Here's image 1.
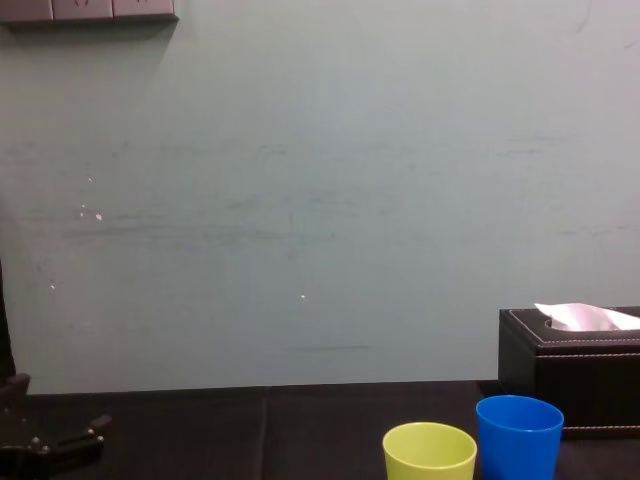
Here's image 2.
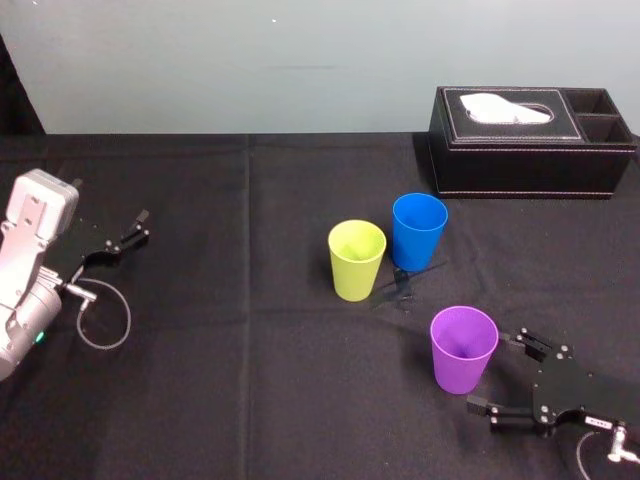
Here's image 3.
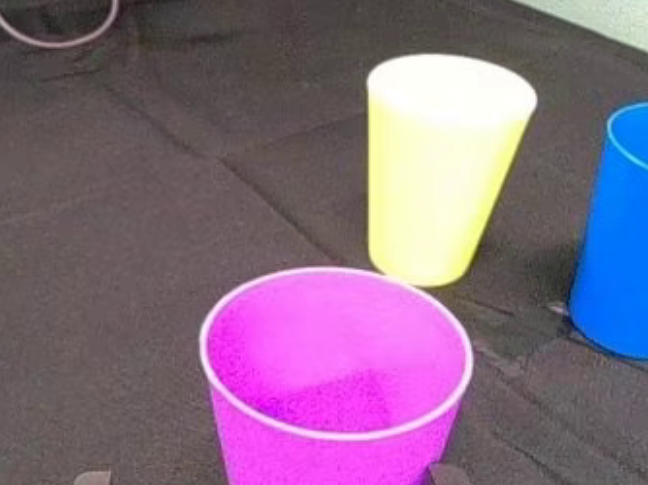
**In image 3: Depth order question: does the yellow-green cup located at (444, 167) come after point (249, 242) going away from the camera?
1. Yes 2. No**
2

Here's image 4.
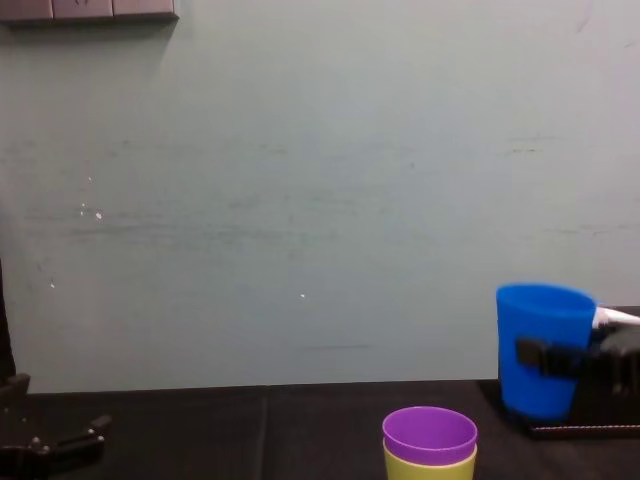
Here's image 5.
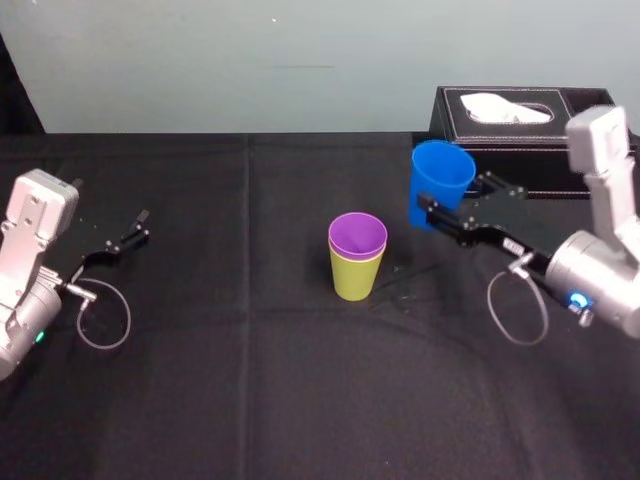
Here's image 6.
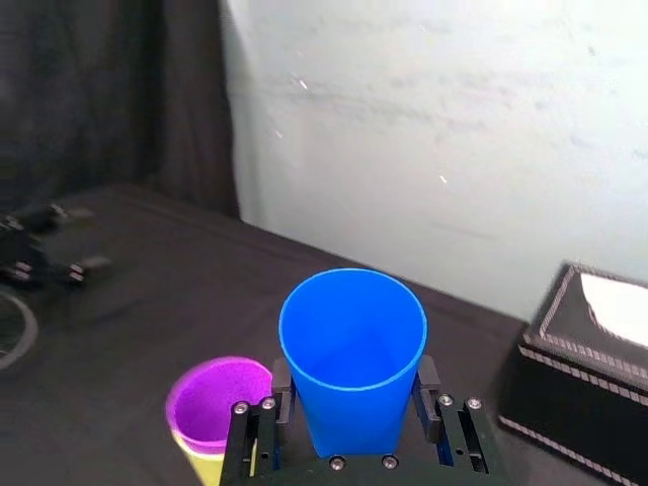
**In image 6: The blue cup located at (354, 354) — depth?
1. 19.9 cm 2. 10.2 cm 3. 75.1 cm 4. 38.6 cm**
1

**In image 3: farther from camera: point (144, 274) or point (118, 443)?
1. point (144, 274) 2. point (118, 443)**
1

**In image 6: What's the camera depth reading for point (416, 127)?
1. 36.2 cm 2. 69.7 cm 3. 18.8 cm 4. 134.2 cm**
2

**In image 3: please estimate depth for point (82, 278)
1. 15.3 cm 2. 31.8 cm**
2

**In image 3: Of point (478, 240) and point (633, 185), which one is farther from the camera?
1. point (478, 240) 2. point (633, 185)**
1

